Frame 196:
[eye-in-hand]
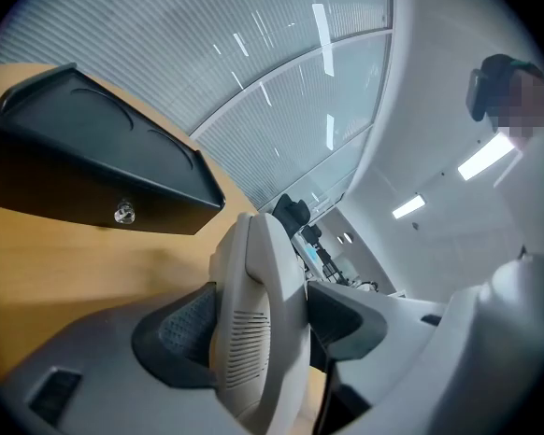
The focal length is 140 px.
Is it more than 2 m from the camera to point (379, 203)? yes
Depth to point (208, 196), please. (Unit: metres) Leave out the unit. 0.18
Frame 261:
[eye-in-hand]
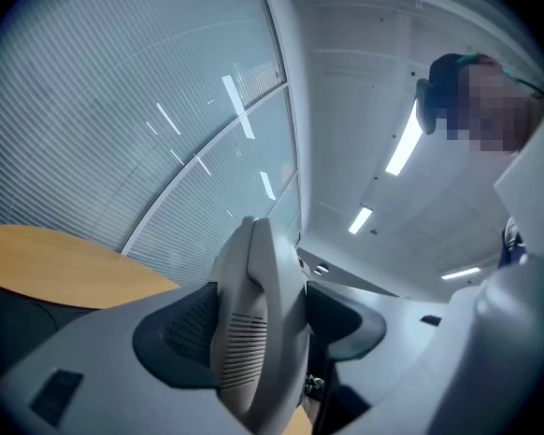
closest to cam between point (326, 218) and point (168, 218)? point (168, 218)
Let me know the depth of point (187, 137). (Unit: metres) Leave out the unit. 0.55
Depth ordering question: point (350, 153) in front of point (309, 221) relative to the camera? yes
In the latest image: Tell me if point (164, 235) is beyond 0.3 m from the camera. yes
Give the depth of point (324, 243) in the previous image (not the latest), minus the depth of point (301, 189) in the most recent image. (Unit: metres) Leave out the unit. 4.24
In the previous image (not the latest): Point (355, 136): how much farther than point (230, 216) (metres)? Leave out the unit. 0.99
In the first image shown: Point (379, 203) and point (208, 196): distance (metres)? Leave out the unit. 4.43
